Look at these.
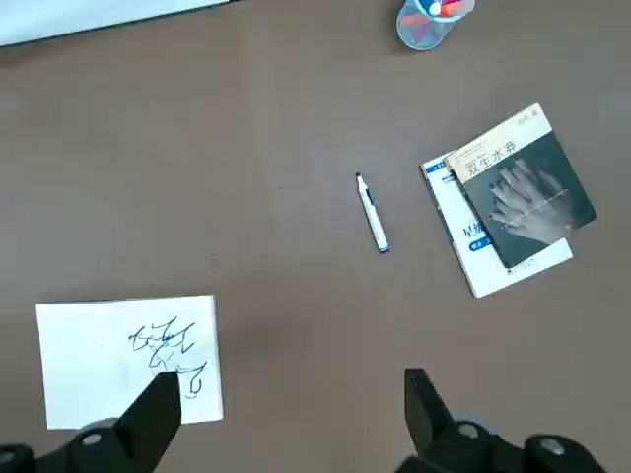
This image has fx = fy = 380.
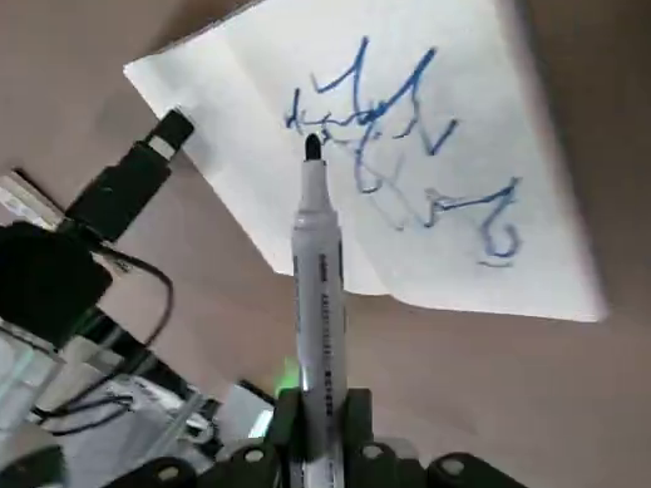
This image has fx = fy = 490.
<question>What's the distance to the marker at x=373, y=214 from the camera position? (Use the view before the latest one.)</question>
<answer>618 mm</answer>
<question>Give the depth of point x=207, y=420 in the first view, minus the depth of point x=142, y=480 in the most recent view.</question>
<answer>534 mm</answer>
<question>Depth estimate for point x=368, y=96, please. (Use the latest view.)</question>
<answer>230 mm</answer>
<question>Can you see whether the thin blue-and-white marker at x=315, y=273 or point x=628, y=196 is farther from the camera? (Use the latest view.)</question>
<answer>point x=628, y=196</answer>
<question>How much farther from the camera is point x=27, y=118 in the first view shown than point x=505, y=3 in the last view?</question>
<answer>449 mm</answer>
